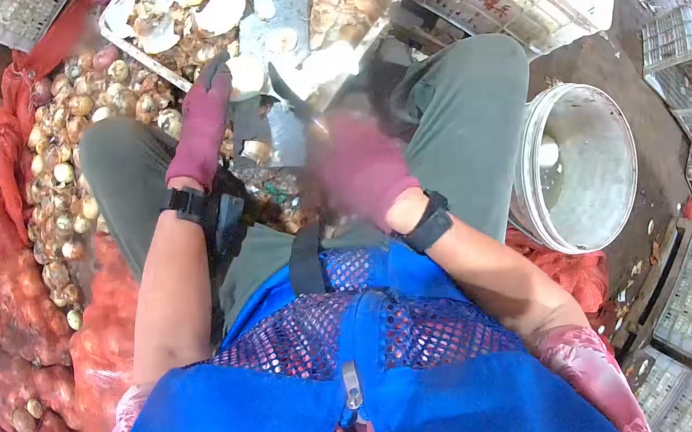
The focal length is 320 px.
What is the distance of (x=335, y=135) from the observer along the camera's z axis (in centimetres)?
33.1

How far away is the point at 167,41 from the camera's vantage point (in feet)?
1.330

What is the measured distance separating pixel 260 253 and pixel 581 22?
0.615m

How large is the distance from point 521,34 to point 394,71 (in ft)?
0.962

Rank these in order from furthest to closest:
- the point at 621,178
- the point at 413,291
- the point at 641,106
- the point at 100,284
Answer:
the point at 641,106 → the point at 100,284 → the point at 621,178 → the point at 413,291

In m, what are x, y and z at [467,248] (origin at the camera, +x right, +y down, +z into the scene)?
(0.117, 0.033, 0.292)

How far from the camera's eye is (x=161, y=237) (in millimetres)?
290

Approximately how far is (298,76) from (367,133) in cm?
17.8

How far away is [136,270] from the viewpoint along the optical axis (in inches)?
12.42

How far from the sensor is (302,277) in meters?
0.296

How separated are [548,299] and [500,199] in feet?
0.429

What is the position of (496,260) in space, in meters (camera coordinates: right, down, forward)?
(0.146, 0.045, 0.284)

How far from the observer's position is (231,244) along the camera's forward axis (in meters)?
0.361

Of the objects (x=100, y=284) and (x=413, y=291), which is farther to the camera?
(x=100, y=284)

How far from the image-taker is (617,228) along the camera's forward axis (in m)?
0.453

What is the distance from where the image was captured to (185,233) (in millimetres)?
303

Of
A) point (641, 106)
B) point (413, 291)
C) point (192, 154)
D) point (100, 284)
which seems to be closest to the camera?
point (413, 291)

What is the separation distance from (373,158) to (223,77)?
0.209 metres

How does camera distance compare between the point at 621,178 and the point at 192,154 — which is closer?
the point at 192,154

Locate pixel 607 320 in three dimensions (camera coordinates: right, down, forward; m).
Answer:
(0.952, 0.409, 0.824)

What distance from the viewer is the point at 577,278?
68.6 centimetres

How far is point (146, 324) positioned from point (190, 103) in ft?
0.809

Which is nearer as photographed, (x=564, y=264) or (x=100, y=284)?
(x=100, y=284)
